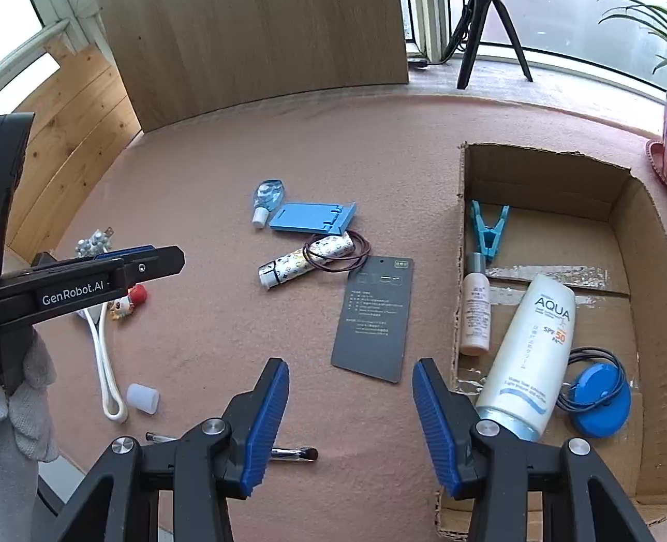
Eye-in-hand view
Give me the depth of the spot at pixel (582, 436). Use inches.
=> 5.4
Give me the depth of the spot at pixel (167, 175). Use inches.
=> 16.4
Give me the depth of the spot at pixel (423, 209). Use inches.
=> 10.7
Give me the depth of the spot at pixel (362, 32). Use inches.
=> 14.5
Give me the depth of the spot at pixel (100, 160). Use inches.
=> 19.8
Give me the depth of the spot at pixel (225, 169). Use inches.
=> 14.9
